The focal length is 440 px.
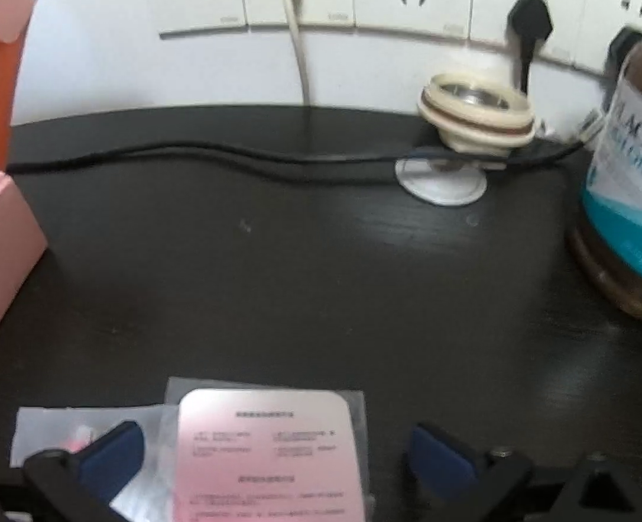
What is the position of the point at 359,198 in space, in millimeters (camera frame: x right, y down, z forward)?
(23, -37, 260)

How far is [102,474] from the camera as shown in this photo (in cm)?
8.8

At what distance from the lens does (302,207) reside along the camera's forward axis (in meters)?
0.255

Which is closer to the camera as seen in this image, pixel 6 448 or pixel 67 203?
pixel 6 448

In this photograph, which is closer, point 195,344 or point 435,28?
point 195,344

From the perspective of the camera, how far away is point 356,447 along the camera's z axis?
15.5 centimetres

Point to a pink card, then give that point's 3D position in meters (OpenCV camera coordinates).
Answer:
[268, 470], at (-0.017, 0.071, 0.136)

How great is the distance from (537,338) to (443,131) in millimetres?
161

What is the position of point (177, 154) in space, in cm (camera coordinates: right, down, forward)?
(-10.4, -8.1, 30.6)

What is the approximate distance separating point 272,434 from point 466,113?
0.228 m

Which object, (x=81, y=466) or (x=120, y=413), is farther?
(x=120, y=413)

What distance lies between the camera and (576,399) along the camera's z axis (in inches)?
6.53

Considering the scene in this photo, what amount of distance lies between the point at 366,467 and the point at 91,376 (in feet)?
0.428

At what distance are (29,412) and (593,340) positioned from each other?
0.872ft

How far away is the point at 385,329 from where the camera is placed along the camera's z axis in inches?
7.66

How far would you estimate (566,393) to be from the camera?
6.63 inches

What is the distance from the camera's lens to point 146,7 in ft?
1.025

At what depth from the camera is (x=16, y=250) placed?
210 millimetres
